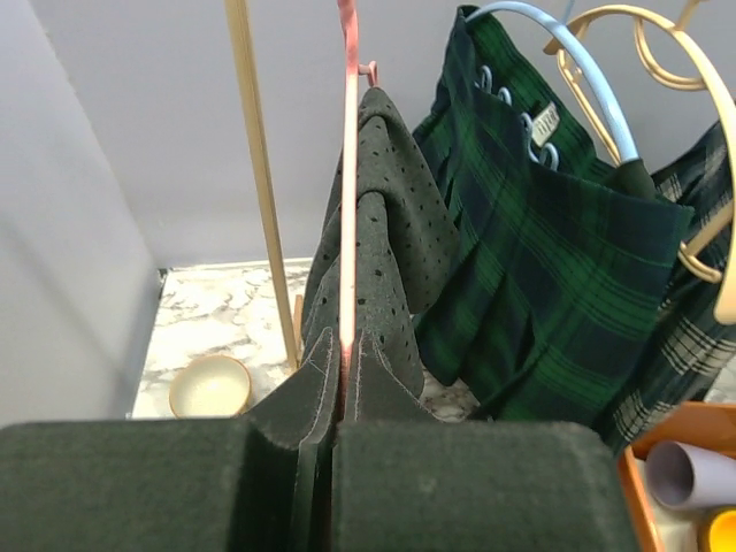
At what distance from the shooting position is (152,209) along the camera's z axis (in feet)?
2.51

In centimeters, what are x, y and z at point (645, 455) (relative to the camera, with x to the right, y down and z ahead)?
(36.7, 23.3, 59.4)

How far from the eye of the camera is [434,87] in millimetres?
667

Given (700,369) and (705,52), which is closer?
(700,369)

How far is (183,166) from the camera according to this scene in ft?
2.34

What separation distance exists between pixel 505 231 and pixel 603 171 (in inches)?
4.01

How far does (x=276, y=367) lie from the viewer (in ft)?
2.36

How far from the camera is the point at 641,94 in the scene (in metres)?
0.71

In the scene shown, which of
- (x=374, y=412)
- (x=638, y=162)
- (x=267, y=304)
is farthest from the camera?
(x=267, y=304)

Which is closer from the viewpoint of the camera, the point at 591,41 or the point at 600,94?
the point at 600,94

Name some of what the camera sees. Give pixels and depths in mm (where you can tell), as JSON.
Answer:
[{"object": "pink hanger", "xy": [347, 173]}, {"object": "green plaid skirt", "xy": [541, 276], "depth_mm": 408}]

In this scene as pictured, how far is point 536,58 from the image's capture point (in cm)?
65.3

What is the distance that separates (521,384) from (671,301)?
16.2cm

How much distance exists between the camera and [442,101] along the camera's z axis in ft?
1.91

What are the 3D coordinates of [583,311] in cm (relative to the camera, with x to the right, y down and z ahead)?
(16.8, 2.4, 35.5)

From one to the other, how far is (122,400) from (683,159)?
0.86 meters

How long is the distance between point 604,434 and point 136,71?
0.72m

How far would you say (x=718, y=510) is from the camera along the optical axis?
51.5 centimetres
